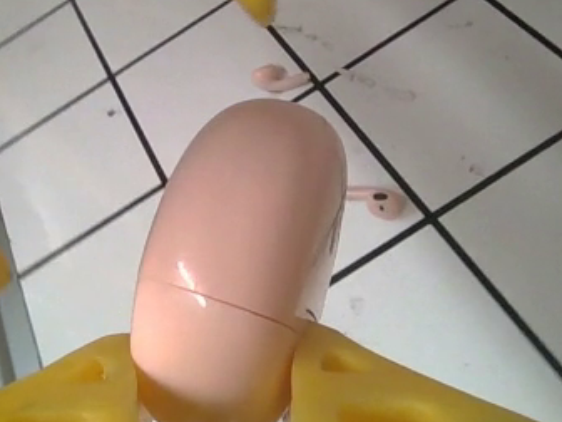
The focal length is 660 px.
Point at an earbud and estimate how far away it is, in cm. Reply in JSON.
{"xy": [273, 79], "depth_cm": 37.4}
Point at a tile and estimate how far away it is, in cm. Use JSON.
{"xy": [425, 96], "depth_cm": 33.4}
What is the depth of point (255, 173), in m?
0.079
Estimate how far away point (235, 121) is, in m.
0.086
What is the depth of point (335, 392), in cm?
7.2
